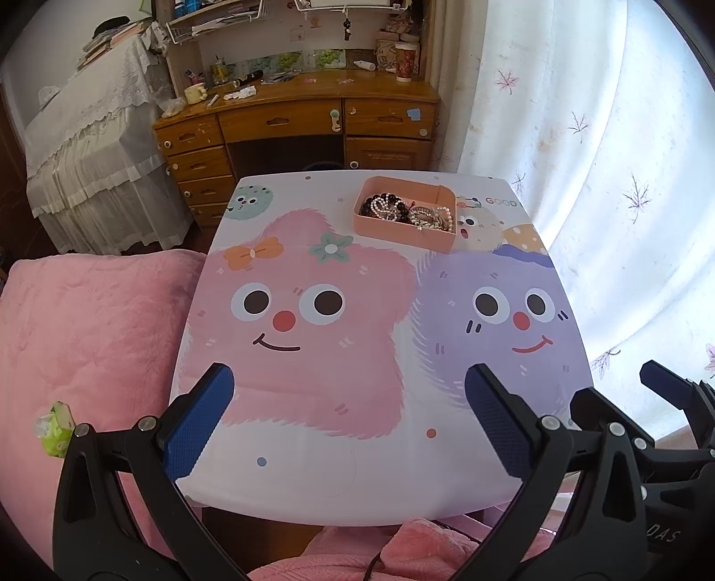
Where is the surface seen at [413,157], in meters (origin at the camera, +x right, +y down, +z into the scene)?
(0.249, -0.492, 1.007)

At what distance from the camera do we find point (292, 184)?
585mm

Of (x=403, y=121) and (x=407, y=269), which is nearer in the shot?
(x=407, y=269)

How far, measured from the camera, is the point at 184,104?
87.6cm

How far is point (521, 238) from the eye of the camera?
48.2 centimetres

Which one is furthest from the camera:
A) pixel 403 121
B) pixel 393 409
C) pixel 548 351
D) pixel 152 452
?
pixel 403 121

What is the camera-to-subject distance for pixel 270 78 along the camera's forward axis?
967mm

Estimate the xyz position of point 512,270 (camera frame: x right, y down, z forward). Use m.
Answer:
(0.293, -0.017, 0.437)

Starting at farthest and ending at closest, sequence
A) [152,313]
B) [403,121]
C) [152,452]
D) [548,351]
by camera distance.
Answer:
[403,121] > [152,313] > [548,351] > [152,452]

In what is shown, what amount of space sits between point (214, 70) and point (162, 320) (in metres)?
1.34

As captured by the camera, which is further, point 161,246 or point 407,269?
point 161,246

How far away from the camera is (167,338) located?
0.55 meters

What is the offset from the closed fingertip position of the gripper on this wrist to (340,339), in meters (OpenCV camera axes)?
(-0.015, 0.048, 0.246)

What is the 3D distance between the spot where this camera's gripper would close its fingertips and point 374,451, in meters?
0.24

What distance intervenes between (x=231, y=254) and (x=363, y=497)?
17.49 inches

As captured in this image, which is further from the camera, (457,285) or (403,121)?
(403,121)

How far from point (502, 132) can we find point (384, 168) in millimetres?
573

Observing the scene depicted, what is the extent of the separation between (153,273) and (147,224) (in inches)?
35.60

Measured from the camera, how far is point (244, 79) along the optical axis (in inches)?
38.68

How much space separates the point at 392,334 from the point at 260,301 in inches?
8.18

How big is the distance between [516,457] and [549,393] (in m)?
0.37

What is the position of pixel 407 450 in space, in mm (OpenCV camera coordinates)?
(70, 211, 288)

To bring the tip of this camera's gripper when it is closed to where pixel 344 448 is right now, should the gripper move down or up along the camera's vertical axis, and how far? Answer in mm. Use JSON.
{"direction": "down", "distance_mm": 171}

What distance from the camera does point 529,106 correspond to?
455 mm

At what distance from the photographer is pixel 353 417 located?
1.034 ft

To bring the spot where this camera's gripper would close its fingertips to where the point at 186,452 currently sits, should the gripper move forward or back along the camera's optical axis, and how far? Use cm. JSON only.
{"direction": "back", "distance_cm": 6.6}

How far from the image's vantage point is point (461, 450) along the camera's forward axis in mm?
281
